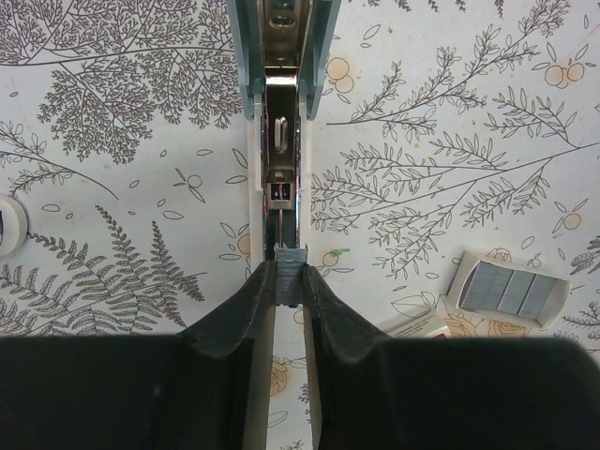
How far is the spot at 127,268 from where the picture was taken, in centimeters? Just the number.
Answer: 19
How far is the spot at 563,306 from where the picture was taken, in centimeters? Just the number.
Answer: 19
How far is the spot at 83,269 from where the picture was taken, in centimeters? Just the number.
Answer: 19
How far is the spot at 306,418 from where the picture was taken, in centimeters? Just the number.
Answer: 22
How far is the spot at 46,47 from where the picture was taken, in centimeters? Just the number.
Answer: 16
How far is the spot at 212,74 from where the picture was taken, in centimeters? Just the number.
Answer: 17
